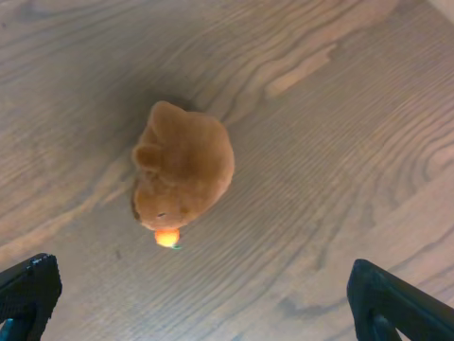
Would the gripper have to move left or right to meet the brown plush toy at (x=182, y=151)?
left
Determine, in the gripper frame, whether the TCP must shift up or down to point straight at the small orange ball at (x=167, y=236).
down
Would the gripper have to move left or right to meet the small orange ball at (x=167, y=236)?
left
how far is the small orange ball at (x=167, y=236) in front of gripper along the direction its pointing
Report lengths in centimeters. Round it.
16
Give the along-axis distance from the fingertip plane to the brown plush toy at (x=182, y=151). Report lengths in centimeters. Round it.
17
